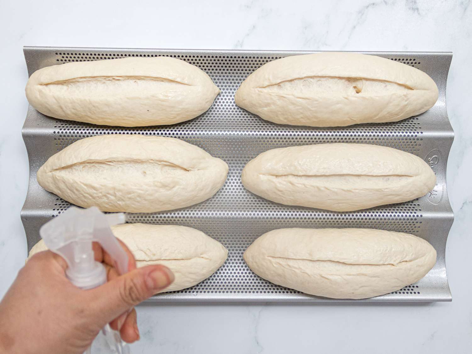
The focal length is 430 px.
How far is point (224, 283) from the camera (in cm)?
42.3
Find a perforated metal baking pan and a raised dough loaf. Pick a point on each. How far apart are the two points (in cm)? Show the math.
Perforated metal baking pan: pixel (239, 149), depth ≈ 43.2 cm
Raised dough loaf: pixel (336, 90), depth ≈ 40.9 cm
Gap in the image plane ≈ 10.7 cm
Depth gap = 43.2 - 40.9 = 2.3 cm
Straight-line distance = √(gap in the image plane² + depth gap²) = √(10.7² + 2.3²) = 10.9 cm
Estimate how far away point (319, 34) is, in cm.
46.1
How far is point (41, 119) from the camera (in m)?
0.43
